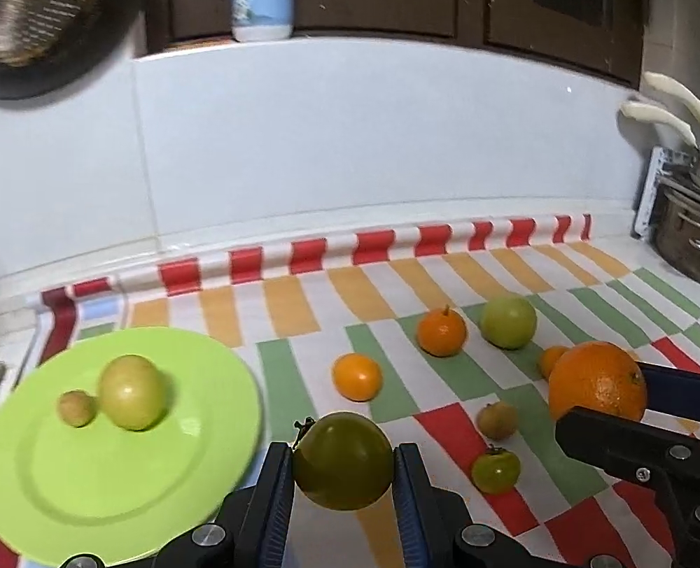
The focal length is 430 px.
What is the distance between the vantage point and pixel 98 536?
17.8 cm

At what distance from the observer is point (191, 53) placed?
341mm

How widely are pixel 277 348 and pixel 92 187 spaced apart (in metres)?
0.248

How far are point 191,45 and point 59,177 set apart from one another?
18.2 cm

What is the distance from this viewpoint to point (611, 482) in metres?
0.225

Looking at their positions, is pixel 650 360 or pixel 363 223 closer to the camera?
pixel 650 360

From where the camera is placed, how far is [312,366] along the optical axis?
0.331 metres

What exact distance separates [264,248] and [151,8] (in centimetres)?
30.0

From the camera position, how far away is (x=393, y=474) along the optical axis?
4.35 inches

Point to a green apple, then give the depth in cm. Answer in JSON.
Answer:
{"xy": [508, 322], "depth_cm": 33.9}

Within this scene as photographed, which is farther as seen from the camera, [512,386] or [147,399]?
[512,386]

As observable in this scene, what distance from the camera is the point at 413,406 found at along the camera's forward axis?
0.961ft

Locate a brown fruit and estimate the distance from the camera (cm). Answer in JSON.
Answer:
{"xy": [498, 420], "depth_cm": 25.6}

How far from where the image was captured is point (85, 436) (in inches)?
9.82

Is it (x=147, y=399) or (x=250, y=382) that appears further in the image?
(x=250, y=382)

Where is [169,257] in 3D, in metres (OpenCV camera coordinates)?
(-0.185, -0.032, 0.416)

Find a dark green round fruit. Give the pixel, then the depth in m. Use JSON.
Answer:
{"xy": [344, 462], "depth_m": 0.104}

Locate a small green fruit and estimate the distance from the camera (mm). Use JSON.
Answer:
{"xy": [496, 471], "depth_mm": 219}

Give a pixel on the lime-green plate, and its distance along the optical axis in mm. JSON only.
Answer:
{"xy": [67, 501], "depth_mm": 201}

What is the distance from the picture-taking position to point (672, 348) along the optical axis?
1.166ft

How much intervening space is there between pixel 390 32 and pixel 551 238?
0.348 meters

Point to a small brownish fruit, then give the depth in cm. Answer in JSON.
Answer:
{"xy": [75, 408], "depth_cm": 24.9}

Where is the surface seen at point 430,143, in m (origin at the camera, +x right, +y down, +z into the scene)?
(0.091, -0.162, 0.465)
